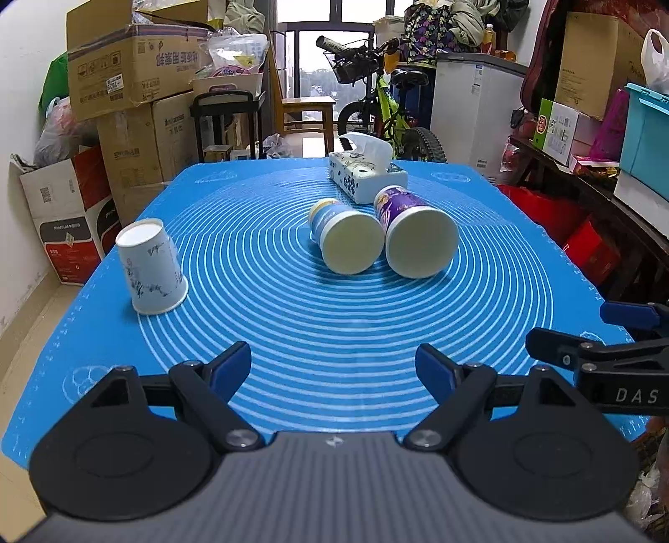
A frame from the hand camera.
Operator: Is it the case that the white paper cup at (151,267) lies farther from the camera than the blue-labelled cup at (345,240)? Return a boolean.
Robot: false
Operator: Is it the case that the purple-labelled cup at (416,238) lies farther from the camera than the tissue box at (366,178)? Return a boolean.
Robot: false
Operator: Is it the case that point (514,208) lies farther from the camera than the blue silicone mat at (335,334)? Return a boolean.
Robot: true
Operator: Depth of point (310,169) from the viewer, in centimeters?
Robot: about 59.0 centimeters
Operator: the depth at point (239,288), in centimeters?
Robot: about 30.7 centimeters
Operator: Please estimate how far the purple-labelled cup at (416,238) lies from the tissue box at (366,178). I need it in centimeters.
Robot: about 17.7 centimeters
